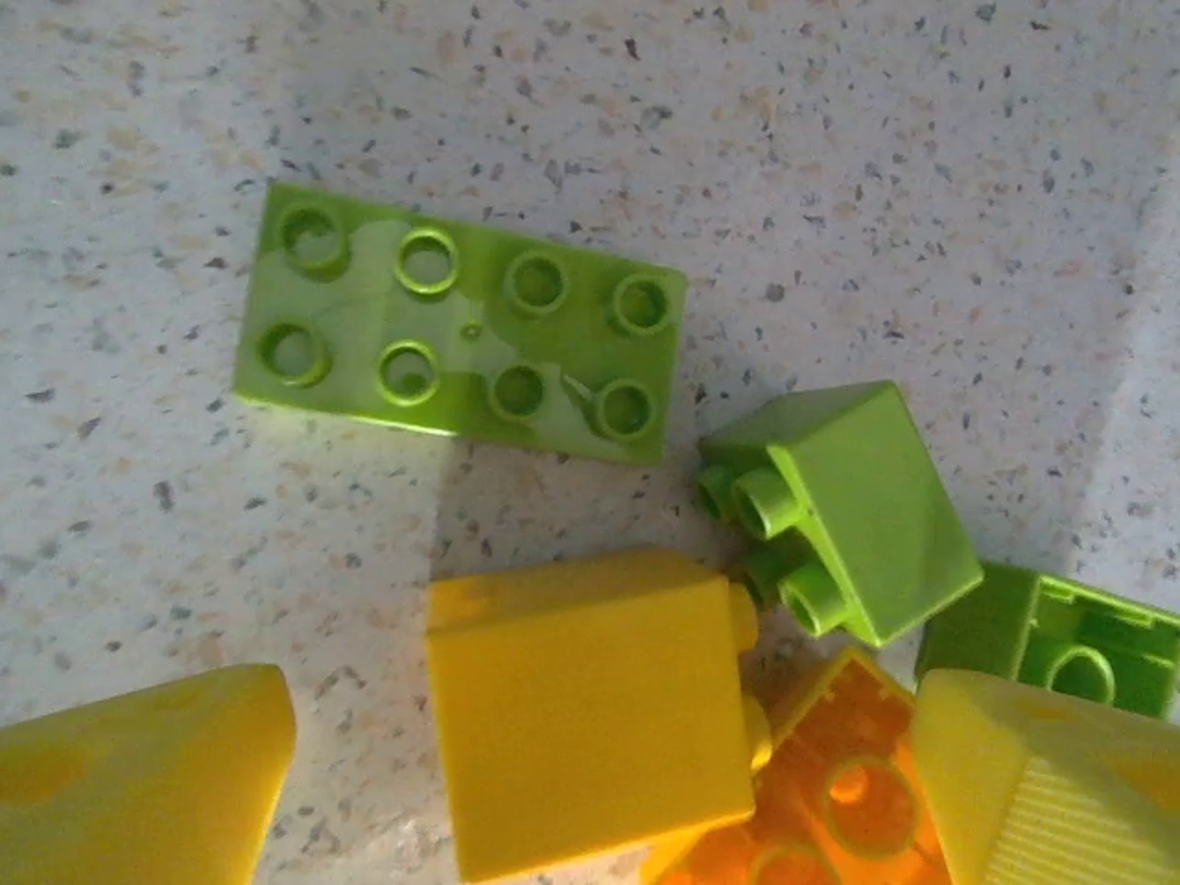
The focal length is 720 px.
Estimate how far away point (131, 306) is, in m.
0.106
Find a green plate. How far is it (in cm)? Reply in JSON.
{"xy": [463, 336], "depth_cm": 10.5}
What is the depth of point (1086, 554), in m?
0.141
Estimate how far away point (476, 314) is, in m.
0.106
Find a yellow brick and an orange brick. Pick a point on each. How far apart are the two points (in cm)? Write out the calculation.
Yellow brick: pixel (590, 708), depth: about 8.8 cm
Orange brick: pixel (839, 795), depth: about 10.1 cm
Offset across the image: about 3.9 cm
Depth offset = 10.1 - 8.8 = 1.3 cm
Total distance = sqrt(offset across the image^2 + depth offset^2) = sqrt(3.9^2 + 1.3^2) = 4.1 cm
